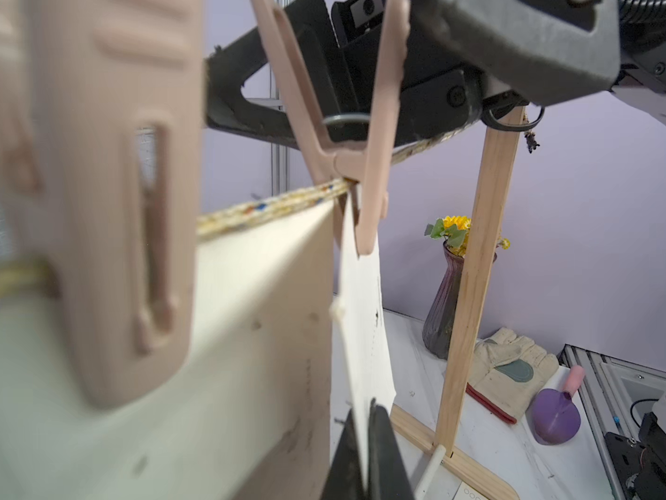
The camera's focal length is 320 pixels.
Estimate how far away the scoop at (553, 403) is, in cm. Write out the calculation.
Actual size ≈ 7.5 cm
Opposite edges: (532, 402), (575, 406)
Size in the image = √((575 - 532)² + (406 - 402)²) = 43 px
Distance = focal length × actual size / size in the image = 320 × 7.5 / 43 = 55.8 cm
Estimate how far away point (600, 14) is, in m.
0.080
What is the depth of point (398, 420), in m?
0.497
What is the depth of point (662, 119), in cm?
23.5
